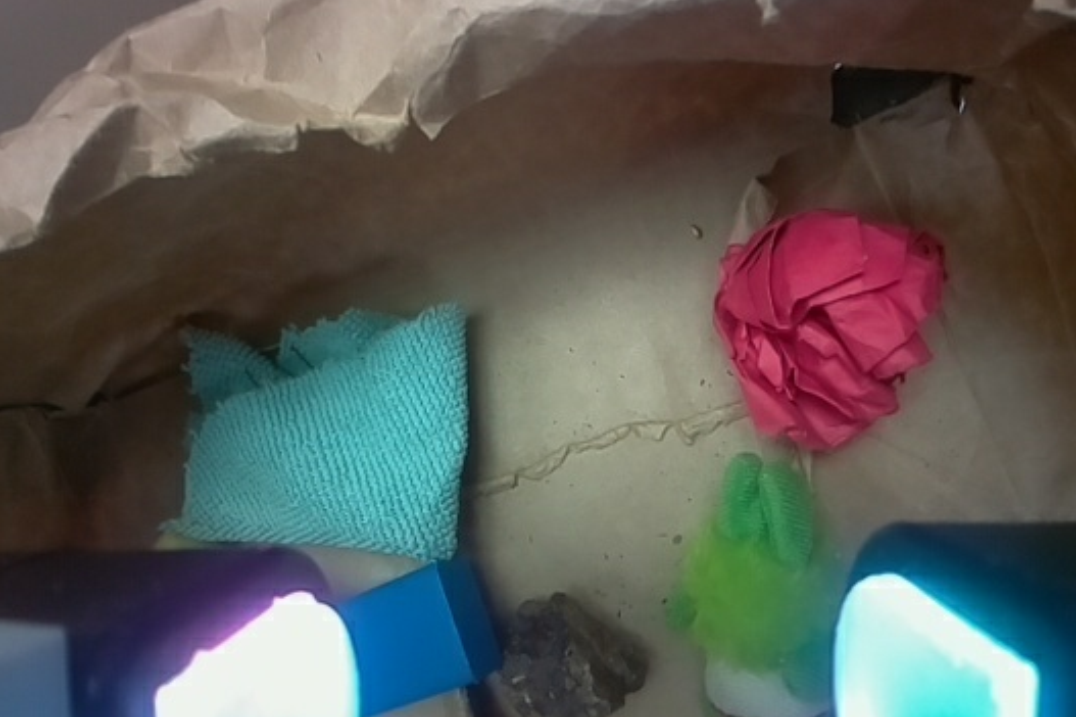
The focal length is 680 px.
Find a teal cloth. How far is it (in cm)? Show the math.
Location: (329, 444)
Edges: (200, 412), (467, 435)
Size in the image = √((467 - 200)² + (435 - 412)²) = 268 px
Real size ≈ 7.5 cm
Distance = focal length · real size / size in the image = 680 · 7.5 / 268 = 19.0 cm
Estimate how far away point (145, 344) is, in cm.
19.5
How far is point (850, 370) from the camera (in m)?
0.15
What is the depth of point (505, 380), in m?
0.21
